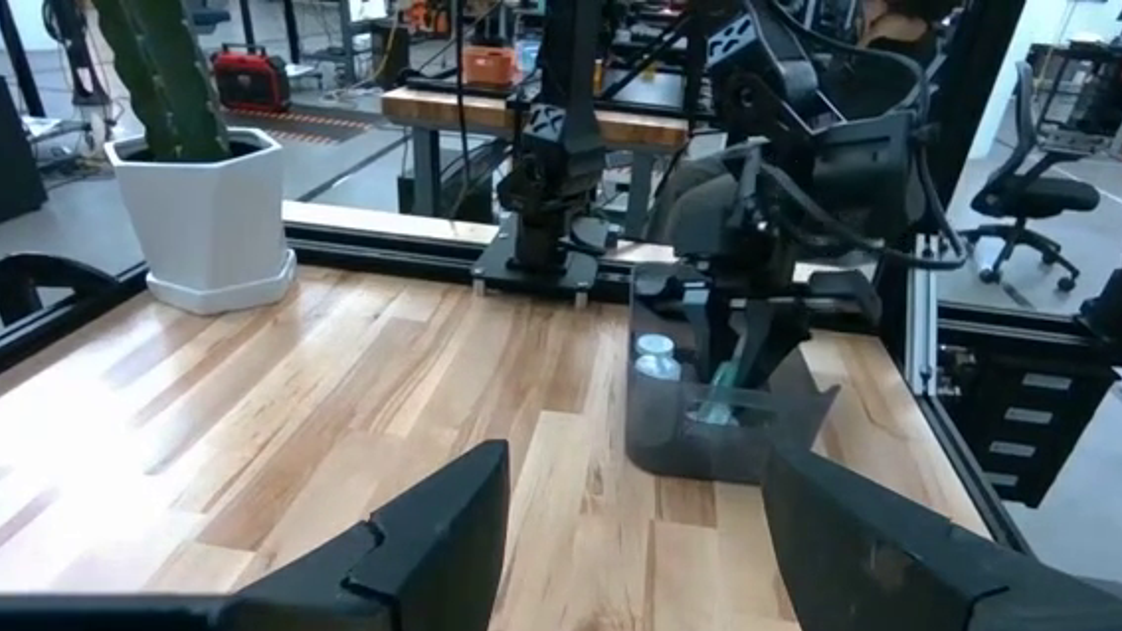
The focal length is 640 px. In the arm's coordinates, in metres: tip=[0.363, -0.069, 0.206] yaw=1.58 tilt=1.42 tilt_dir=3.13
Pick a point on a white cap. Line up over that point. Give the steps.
White cap: pixel (654, 345)
Going straight down, the gripper lands: below the image
Gap right in the image ~ 0.048 m
Gap up in the image ~ 0.326 m
Image right, in the arm's axes = (cos(yaw), sin(yaw)) = (cos(1.58), sin(1.58)) = (-0.009, 1.000)
Image up, in the arm's axes = (-sin(yaw), cos(yaw)) = (-1.000, -0.009)
Move = gap right * image right + gap up * image up = 0.048 * (-0.009, 1.000) + 0.326 * (-1.000, -0.009) = (-0.326, 0.045) m
New position = tip + move = (0.363, -0.069) + (-0.326, 0.045) = (0.037, -0.024) m
Distance to move = sqrt((-0.326)**2 + 0.045**2) = 0.329 m
Lined up before moving (within 0.02 m)? 0.329 >= 0.02, so no
